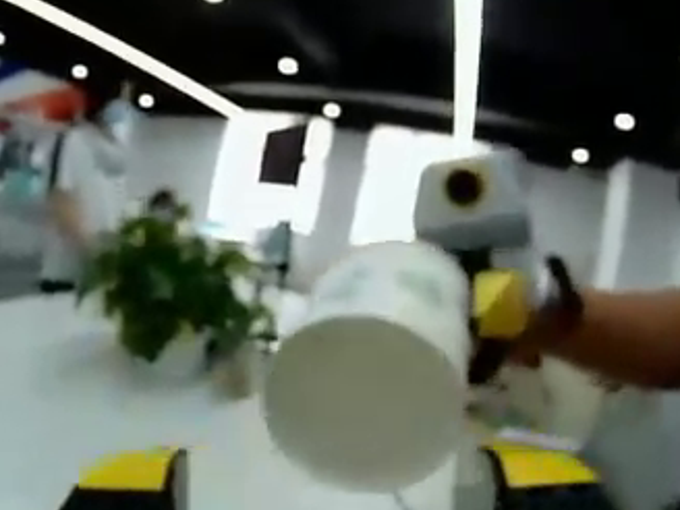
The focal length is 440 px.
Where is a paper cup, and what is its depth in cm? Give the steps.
Location: (367, 380)
Endpoints: (274, 358), (465, 372)
Size in pixels = √((465 − 274)² + (372 − 358)²) = 192 px
True size ≈ 4.7 cm
Distance = focal length × true size / size in pixels = 440 × 4.7 / 192 = 10.8 cm
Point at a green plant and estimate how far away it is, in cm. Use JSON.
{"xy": [164, 280], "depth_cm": 73.1}
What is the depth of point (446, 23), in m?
2.95
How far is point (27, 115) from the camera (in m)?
4.41
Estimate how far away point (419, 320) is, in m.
0.11
